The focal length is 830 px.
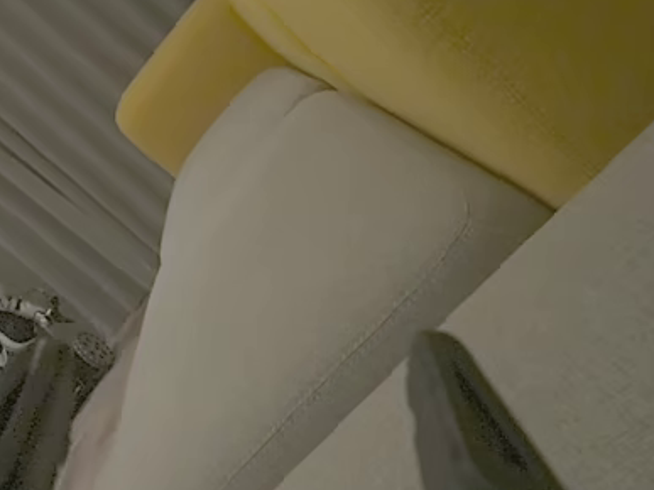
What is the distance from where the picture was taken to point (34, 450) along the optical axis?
0.284 ft

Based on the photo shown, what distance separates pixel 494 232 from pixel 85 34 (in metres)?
3.380

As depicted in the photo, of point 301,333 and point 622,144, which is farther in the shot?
point 301,333

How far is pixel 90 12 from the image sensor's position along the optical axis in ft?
12.062

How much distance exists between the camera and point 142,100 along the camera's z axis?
2.996m

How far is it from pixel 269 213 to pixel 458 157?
13.43 inches

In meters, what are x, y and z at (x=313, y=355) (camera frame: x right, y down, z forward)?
(-0.012, 0.093, 0.698)

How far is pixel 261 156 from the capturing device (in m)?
1.534

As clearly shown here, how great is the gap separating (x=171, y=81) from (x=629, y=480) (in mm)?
2815

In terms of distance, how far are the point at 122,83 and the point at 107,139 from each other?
0.264 m

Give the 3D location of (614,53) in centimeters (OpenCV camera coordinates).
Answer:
(18.8, -12.6, 58.3)

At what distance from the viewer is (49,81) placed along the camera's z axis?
146.62 inches

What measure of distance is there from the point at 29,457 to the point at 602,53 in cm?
56.1

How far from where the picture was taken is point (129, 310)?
3.996 meters

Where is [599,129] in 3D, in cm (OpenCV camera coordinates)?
(18.5, -7.9, 60.3)

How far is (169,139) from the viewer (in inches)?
119.23

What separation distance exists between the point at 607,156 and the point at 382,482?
0.322 m

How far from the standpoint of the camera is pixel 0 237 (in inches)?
151.51

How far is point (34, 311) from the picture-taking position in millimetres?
3509
